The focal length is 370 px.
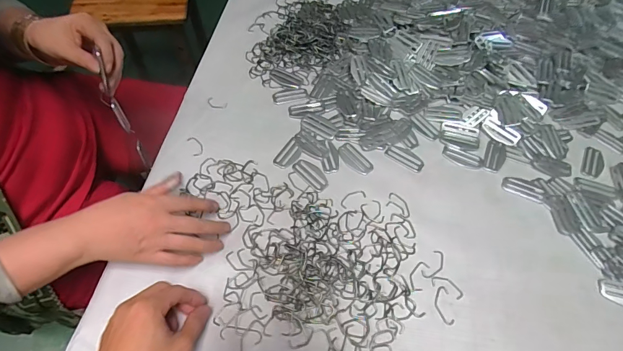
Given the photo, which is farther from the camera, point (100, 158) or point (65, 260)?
point (100, 158)

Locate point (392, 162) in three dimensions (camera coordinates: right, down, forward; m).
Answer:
(0.122, -0.019, 0.551)

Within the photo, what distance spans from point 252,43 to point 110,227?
1.416 ft

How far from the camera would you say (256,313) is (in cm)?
42.5

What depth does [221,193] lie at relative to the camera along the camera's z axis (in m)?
0.510

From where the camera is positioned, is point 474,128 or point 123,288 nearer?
point 123,288

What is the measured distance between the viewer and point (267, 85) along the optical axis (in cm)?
62.4

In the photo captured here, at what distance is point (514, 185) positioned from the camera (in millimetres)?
534

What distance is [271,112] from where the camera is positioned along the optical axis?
1.952 ft

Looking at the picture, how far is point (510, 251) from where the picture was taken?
49.0cm

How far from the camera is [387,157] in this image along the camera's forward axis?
55.4 cm

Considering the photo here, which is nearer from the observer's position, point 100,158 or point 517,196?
point 517,196

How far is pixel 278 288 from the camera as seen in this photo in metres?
0.441

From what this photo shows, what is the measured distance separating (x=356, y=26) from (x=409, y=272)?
0.483m

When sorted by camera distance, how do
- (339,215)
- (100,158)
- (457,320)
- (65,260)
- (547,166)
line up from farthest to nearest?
(100,158) > (547,166) > (339,215) > (457,320) > (65,260)

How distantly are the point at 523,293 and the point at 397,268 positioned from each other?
0.163 metres

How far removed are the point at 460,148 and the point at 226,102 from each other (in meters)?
0.383

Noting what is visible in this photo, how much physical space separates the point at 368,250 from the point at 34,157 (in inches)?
18.42

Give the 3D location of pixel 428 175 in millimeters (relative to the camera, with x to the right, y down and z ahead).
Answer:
(173, 0, 541)

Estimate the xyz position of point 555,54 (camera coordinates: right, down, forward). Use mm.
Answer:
(450, -224, 675)

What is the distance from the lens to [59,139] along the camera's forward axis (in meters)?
0.535

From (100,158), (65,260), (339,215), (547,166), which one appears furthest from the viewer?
(100,158)

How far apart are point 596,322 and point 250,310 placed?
0.420 meters
